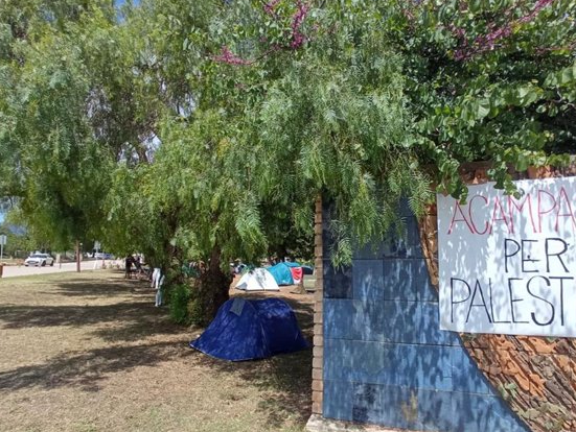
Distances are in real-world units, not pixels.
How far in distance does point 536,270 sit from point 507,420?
117 centimetres

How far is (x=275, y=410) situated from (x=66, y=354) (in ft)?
14.0

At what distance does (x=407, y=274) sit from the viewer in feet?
12.2

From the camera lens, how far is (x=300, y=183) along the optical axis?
11.4ft

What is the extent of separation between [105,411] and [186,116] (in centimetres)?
442

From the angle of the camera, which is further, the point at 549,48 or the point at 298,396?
the point at 298,396

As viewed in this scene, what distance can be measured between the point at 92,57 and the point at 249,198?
4640 mm

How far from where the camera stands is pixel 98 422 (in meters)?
4.35

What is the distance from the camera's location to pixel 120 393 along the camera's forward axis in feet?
17.1

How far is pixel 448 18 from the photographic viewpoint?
3.70 metres

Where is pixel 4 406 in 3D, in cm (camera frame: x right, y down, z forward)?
(-293, 198, 480)

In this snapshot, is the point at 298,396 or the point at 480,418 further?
the point at 298,396

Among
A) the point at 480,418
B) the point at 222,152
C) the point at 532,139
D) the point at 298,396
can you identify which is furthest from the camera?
the point at 298,396

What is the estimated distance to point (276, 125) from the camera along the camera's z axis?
321 centimetres

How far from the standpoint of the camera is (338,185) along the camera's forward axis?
333cm

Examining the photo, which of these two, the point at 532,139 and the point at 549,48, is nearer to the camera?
the point at 532,139

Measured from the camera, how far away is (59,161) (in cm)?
578

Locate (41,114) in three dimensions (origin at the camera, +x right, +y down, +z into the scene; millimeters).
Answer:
(-2873, -1183, 5543)

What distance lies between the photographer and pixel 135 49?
23.5 feet

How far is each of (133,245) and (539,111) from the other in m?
6.98

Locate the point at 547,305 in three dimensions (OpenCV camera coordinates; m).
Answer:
(1.93, 0.66, 3.28)

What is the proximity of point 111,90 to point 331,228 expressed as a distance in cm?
518

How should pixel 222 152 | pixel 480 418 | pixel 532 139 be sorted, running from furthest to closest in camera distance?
pixel 222 152 → pixel 480 418 → pixel 532 139
